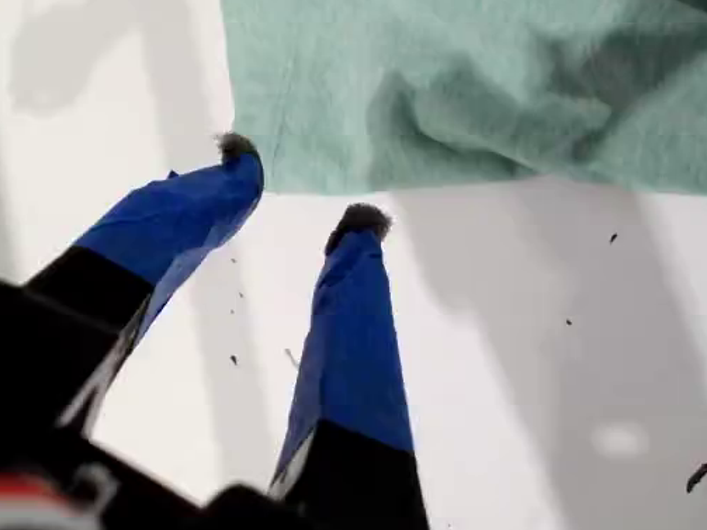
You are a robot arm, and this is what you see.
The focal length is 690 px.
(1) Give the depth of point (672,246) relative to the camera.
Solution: approximately 0.182 m
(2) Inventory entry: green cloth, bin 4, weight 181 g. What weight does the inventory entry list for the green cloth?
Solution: The entry lists a weight of 181 g.
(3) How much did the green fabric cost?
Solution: The photo can't show that.
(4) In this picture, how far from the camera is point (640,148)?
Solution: approximately 0.180 m
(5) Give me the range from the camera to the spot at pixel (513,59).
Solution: approximately 0.192 m
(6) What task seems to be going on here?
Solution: The gripper seems to be handling or about to grasp a piece of cloth on a white surface.
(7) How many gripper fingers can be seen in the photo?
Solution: There are two gripper fingers in view.
